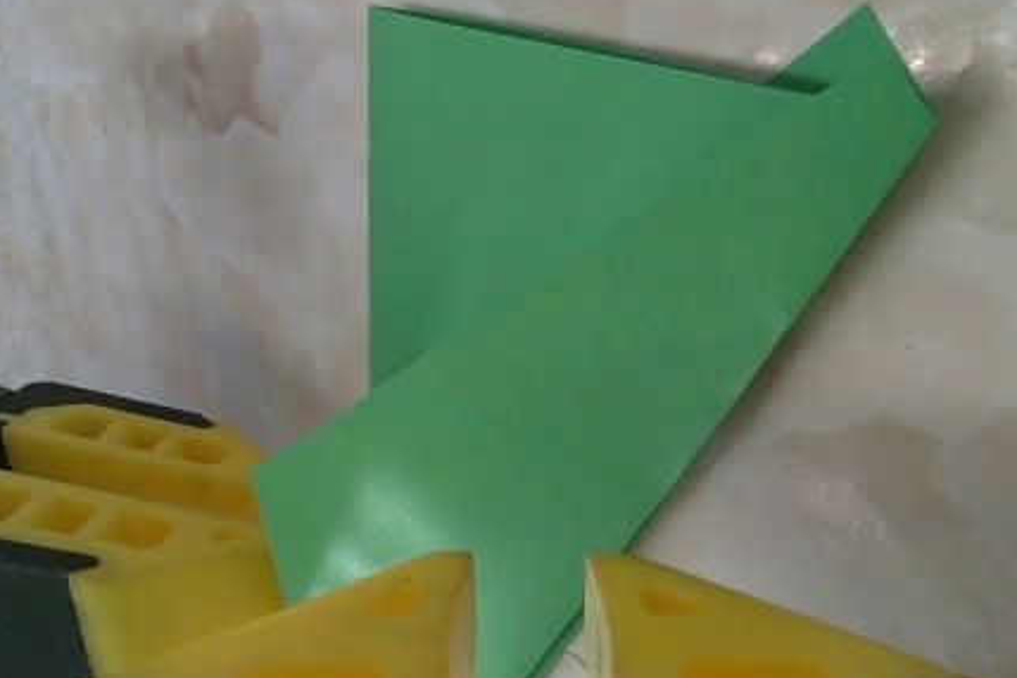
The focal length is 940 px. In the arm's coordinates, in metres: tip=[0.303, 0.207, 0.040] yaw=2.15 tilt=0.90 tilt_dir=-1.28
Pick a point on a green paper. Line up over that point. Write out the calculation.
Green paper: at (645, 305)
Going straight down, the gripper lands at: (723, 503)
Gap right in the picture: about -0.004 m
Gap up in the picture: about 0.025 m
Picture right, in the arm's axes = (cos(yaw), sin(yaw)) = (cos(2.15), sin(2.15)) = (-0.547, 0.837)
Picture up, in the arm's axes = (-sin(yaw), cos(yaw)) = (-0.837, -0.547)
Move = gap right * picture right + gap up * picture up = -0.004 * (-0.547, 0.837) + 0.025 * (-0.837, -0.547) = (-0.019, -0.017) m
Target = tip + move = (0.303, 0.207) + (-0.019, -0.017) = (0.284, 0.190) m
Distance to move = sqrt((-0.019)^2 + (-0.017)^2) = 0.025 m
Already lined up (within 0.02 m)? 0.025 >= 0.02, so no
